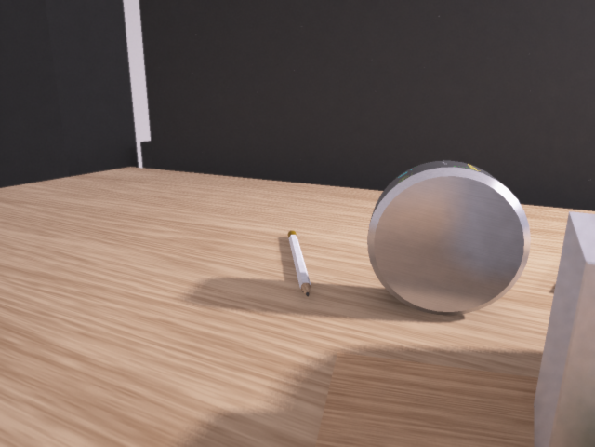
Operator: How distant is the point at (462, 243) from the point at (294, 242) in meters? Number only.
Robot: 0.151
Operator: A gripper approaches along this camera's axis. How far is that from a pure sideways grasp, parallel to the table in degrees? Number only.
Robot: 16
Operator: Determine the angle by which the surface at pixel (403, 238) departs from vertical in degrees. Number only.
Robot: 0
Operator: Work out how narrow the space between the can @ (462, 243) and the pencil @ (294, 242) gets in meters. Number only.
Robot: 0.043
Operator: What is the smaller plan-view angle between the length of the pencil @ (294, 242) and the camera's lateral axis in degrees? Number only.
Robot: 85
